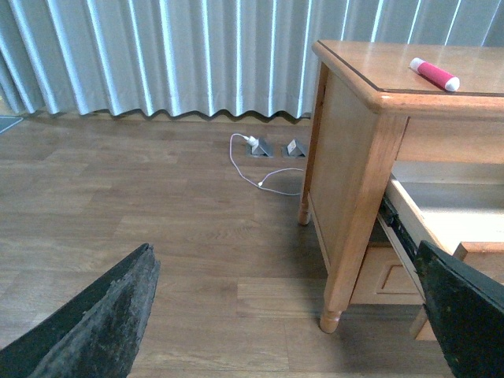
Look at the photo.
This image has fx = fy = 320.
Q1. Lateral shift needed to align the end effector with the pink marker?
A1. 21.6 cm to the right.

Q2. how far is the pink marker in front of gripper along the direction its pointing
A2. 29.2 cm.

